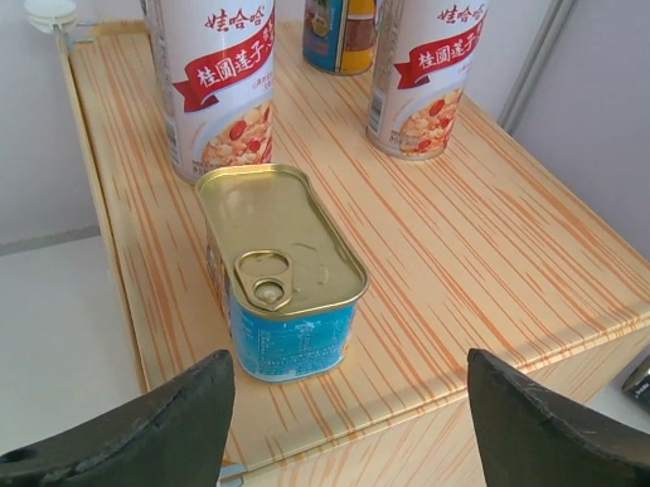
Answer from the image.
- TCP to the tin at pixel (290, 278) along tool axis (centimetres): 5.0
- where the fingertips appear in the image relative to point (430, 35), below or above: below
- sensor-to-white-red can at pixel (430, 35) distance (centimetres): 29.3
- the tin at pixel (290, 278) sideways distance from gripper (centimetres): left 2.4
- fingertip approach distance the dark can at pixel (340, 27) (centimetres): 34.3
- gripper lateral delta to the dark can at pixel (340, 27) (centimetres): left 0.9
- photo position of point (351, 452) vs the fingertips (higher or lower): lower
